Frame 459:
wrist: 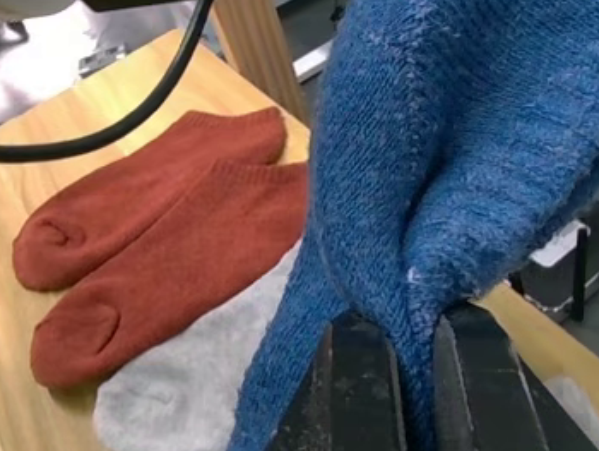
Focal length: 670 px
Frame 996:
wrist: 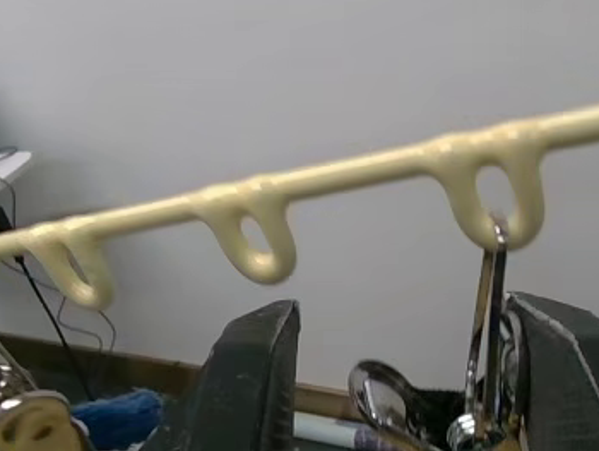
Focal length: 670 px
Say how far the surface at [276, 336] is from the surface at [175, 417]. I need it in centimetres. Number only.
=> 1.8
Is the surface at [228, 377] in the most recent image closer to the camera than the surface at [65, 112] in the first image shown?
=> yes
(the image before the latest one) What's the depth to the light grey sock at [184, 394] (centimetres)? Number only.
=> 32.5
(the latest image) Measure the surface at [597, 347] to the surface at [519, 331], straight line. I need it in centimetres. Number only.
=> 2.2
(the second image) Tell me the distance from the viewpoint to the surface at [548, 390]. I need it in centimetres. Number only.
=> 8.4
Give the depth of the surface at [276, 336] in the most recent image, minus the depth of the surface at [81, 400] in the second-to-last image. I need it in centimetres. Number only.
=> -26.5
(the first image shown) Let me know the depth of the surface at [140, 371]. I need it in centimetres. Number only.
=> 33.7
